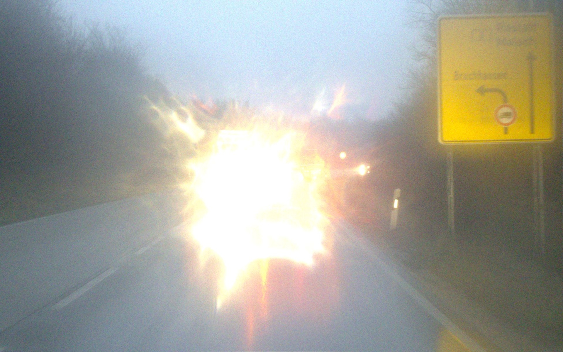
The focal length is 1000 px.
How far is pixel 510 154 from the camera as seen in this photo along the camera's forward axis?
1962cm

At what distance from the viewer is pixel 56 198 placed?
38648mm

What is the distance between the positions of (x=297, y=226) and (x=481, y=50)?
1087cm

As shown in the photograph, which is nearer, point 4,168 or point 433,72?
point 433,72

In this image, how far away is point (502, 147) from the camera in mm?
19637

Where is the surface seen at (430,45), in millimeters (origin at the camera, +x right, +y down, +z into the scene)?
(2963, -2475, 19661)

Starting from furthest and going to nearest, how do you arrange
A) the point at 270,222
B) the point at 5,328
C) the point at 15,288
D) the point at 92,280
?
the point at 270,222, the point at 92,280, the point at 15,288, the point at 5,328

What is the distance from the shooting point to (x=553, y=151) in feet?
64.2

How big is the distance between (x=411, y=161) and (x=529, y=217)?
2518 millimetres

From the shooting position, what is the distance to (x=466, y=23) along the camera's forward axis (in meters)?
19.6

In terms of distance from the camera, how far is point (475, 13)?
19567mm

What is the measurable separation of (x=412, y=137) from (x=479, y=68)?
1.85 m

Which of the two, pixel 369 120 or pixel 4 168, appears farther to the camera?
pixel 4 168

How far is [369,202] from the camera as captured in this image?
19.9m

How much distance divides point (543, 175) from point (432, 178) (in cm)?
214

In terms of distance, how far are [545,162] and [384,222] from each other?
3.34 m

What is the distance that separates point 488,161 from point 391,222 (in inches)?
88.0

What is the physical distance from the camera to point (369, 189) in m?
19.9

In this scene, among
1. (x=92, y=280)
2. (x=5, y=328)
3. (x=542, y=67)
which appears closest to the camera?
(x=5, y=328)

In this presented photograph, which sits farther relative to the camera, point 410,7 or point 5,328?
point 410,7

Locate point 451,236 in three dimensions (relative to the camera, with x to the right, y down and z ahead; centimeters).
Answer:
(337, 125, 1968)

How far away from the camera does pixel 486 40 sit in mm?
19542

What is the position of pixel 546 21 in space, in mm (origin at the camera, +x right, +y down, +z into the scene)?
(5177, -2902, 19506)
